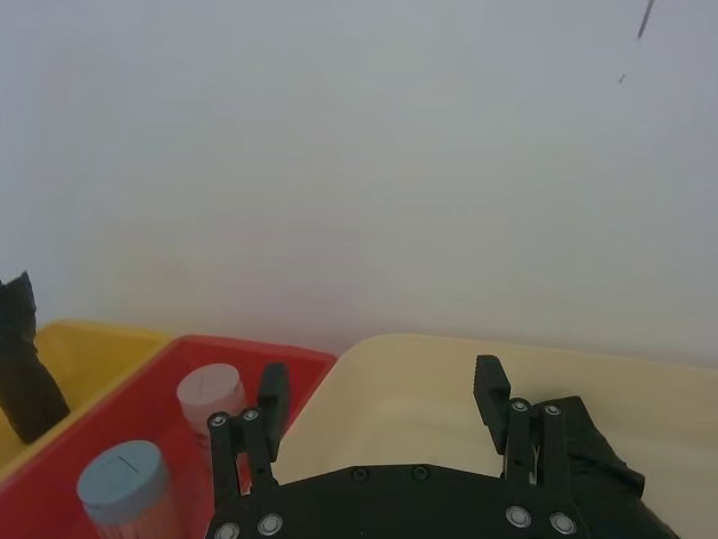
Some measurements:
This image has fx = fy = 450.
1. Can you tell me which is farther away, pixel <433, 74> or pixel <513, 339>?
pixel <513, 339>
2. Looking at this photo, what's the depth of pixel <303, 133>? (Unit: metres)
0.382 meters
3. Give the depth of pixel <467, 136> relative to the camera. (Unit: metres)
0.323 meters
